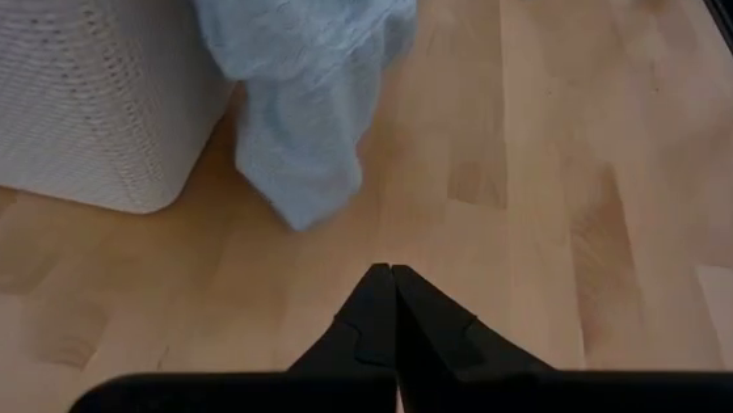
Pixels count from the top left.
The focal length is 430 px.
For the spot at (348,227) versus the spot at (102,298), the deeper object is the spot at (348,227).
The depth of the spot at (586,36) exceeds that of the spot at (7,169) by 21.0 centimetres.
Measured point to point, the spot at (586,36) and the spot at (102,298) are 46.4 centimetres apart.
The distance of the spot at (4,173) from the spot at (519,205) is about 30.3 centimetres.
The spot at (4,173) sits 21.7 centimetres from the camera.
